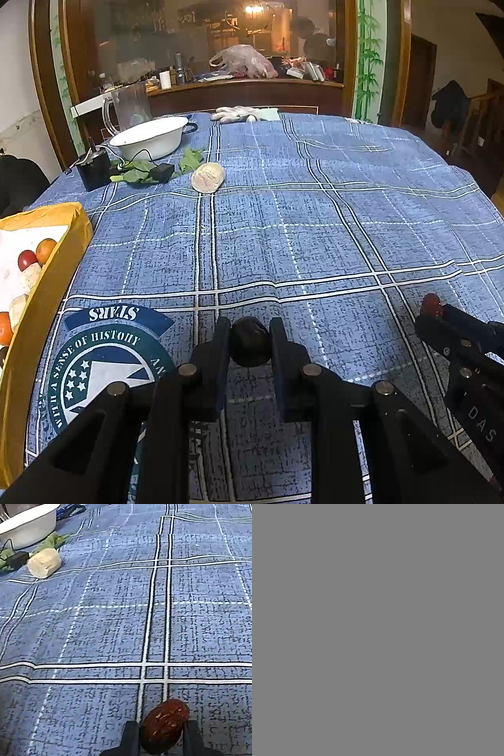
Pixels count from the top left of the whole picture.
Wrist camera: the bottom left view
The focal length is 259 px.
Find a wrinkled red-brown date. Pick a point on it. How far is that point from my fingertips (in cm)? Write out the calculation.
Where the fingertips would meet: at (160, 735), depth: about 12.9 cm
Wrinkled red-brown date: at (164, 726), depth: about 10.6 cm
Ahead = object depth - fingertip depth = 10.6 - 12.9 = -2.3 cm
Right of the fingertips: about 0.1 cm
Down from the fingertips: about -1.1 cm
Straight-line distance = sqrt(ahead^2 + right^2 + down^2) = sqrt((-2.3)^2 + 0.1^2 + (-1.1)^2) = 2.6 cm
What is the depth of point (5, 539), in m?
0.327
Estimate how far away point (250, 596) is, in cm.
20.1
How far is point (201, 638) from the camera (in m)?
0.176
